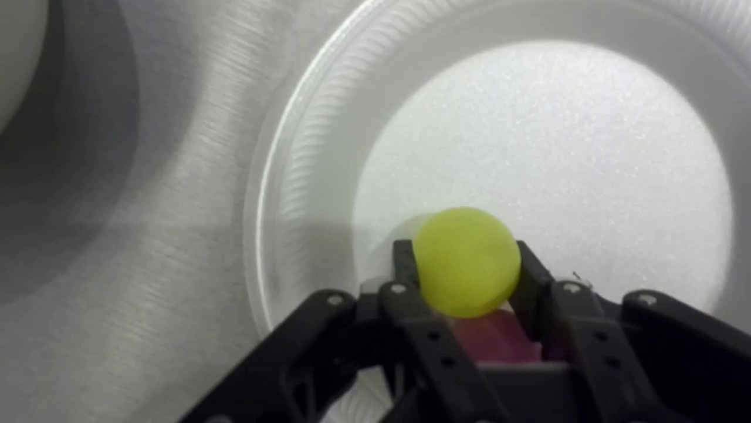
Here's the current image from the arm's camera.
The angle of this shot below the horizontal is 84°.
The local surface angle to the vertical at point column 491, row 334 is 44°.
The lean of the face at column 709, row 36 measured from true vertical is 31°.
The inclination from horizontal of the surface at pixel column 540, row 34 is 36°.
